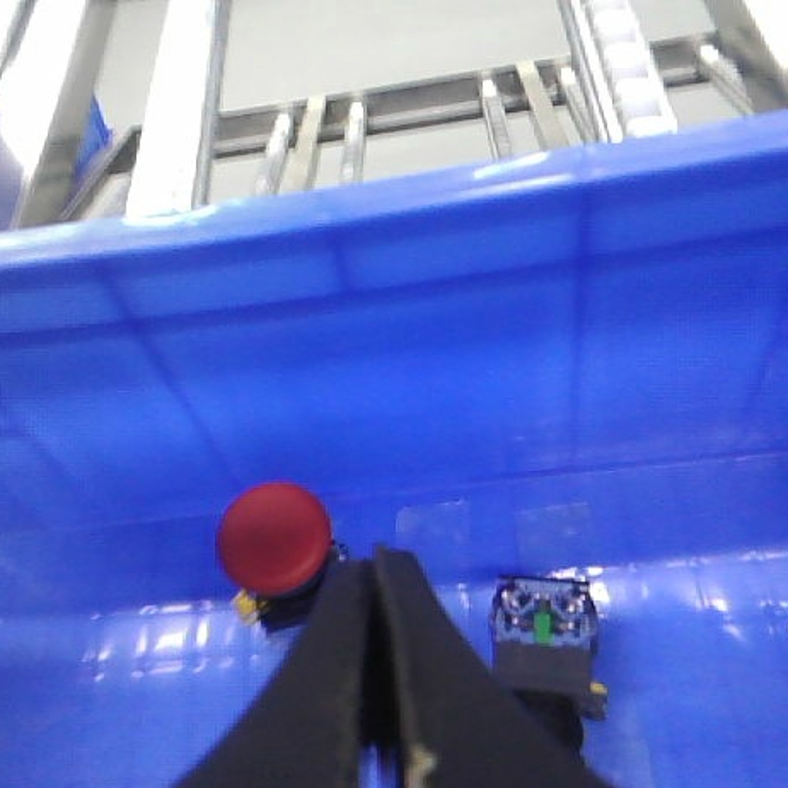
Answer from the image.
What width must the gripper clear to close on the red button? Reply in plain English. The red button is approximately 0.036 metres in width.
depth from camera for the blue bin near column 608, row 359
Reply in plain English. The distance from the camera to the blue bin near column 608, row 359 is 0.274 metres.
